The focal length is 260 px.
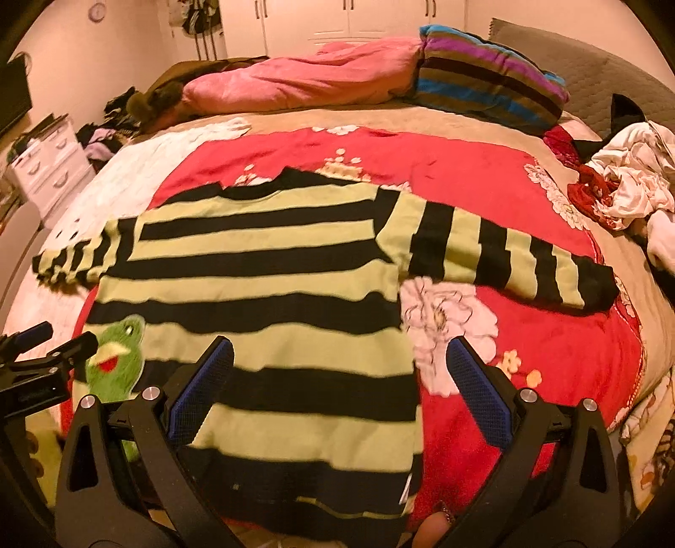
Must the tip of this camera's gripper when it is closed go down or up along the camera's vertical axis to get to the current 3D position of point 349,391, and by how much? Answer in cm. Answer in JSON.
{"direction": "down", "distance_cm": 6.2}

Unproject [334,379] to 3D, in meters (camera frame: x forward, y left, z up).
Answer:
(0.197, 0.002, -0.090)

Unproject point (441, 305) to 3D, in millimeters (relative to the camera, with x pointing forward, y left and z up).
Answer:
(254, -109, -39)

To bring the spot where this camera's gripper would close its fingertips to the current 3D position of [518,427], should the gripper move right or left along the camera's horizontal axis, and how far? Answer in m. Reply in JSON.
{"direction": "right", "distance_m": 0.053}

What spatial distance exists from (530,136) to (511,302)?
2.735ft

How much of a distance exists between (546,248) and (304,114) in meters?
0.73

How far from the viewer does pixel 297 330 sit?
0.23m

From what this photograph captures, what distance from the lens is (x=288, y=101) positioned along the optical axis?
0.71m

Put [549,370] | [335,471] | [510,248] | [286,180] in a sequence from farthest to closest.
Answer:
[286,180], [510,248], [549,370], [335,471]

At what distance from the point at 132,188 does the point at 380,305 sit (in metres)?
0.66

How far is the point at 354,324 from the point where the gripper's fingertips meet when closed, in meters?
0.12

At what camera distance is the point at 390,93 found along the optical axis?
72.9 centimetres

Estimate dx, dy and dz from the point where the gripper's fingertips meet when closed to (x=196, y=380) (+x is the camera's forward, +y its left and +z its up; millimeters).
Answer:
(-51, 52, -4)

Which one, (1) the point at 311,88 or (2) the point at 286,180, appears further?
(1) the point at 311,88

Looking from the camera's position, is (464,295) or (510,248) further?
(510,248)

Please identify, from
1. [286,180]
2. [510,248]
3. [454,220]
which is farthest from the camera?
[286,180]

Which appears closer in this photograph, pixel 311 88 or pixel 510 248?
pixel 510 248

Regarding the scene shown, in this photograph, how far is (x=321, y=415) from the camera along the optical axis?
18.2 cm

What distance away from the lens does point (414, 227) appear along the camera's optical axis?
0.33m

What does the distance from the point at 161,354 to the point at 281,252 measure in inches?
7.43

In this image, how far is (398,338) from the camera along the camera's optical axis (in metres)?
0.22

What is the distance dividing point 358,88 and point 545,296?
2.526ft

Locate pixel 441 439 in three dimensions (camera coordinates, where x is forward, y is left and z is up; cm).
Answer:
(16.7, -8.5, -13.9)

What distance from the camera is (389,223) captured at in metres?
0.34

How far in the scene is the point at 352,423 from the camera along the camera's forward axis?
173mm

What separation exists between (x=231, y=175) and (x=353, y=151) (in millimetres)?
244

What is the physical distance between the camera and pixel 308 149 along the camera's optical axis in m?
0.49
